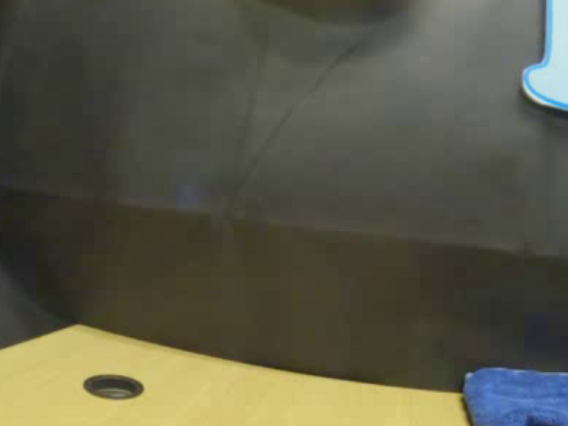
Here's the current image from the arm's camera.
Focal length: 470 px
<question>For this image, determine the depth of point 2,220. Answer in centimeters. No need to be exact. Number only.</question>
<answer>55</answer>
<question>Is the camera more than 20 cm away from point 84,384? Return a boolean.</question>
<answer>true</answer>
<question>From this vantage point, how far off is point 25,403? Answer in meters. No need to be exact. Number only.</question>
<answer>0.32</answer>
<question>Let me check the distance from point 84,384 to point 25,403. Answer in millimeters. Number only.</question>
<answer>74</answer>
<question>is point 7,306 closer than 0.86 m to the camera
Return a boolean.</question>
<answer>true</answer>
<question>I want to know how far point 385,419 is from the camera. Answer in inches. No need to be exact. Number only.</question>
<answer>15</answer>
